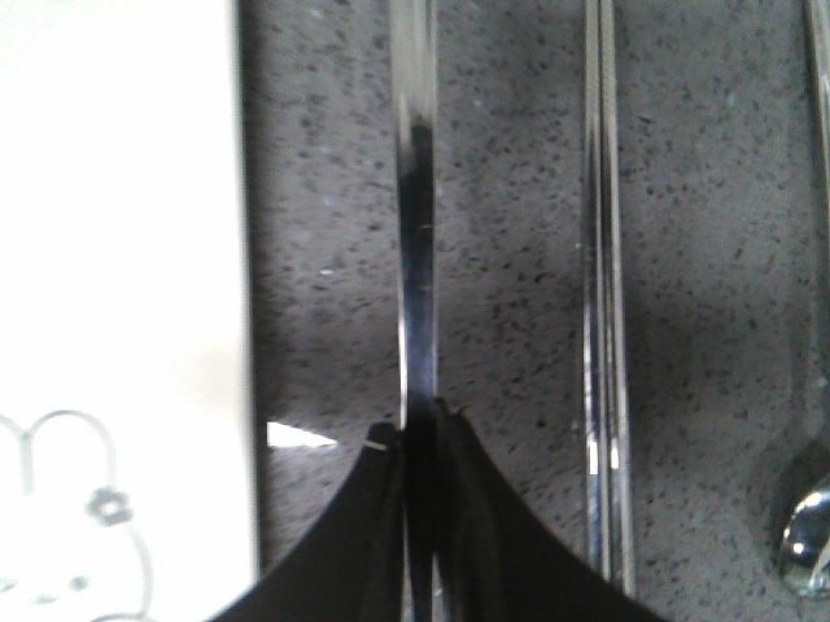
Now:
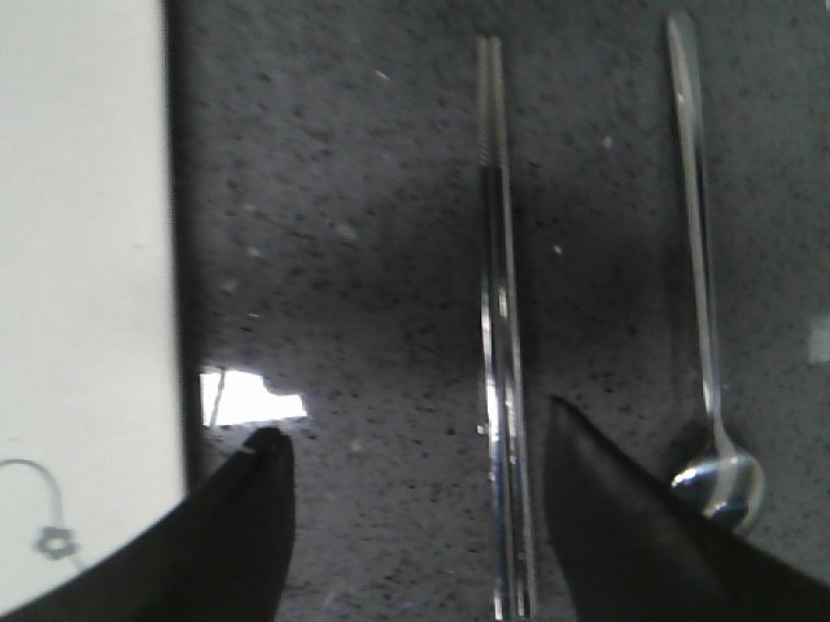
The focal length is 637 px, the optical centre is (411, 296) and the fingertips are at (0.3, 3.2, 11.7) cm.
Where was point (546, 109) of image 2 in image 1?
[662, 57]
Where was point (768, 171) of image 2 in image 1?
out of view
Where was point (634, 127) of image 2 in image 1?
[764, 85]
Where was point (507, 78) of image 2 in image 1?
[617, 17]
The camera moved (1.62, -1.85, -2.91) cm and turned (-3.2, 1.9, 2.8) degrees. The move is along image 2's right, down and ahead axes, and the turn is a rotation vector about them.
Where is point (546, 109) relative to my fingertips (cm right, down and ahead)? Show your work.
Same point in image 1: (662, 57)
Lens distortion: small
With the camera's turn undone = (662, 57) rotated by (3.2, -1.9, -2.8) degrees = (631, 7)
Disparity in y = 7 - 109 = -102 px
Pixels from centre = 7 - 296 = -289 px
Depth = (focal length × move down - pixels from centre × move ahead) / disparity = (637 × (-1.85) - (-289) × (-2.91)) / (-102) = (-1178.45 - 840.99) / (-102) = -2019.44 / (-102) = 19.8 cm
Right of the camera = (x - centre x) × depth / focal length = (546 - 411) × 19.8 / 637 = 4.2 cm
Down from the camera = (y - centre y) × depth / focal length = (109 - 296) × 19.8 / 637 = -5.8 cm
Offset = (right, down, depth) - fingertips = (4.2, -5.8, 19.8) - (0.3, 3.2, 11.7) = (3.9, -9.0, 8.1) cm
If I closed now, would that point be between the fingertips? no
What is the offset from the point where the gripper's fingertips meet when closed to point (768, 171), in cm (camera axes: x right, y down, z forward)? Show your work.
Same point in image 1: out of view, so can't triangulate
Estimated depth ≈ 21.1 cm
Right of the camera = (x - centre x) × depth / focal length = (768 - 411) × 21.1 / 637 = 11.8 cm
Down from the camera = (y - centre y) × depth / focal length = (171 - 296) × 21.1 / 637 = -4.1 cm
Offset = (right, down, depth) - fingertips = (11.8, -4.1, 21.1) - (0.3, 3.2, 11.7) = (11.5, -7.3, 9.4) cm
If I closed now, would that point be between the fingertips? no
